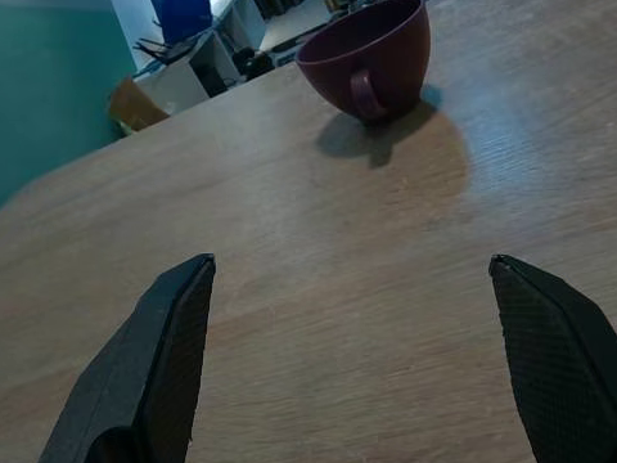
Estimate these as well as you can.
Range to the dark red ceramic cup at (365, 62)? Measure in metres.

About 0.332 m

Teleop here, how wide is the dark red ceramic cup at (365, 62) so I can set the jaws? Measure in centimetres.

About 8.1 cm

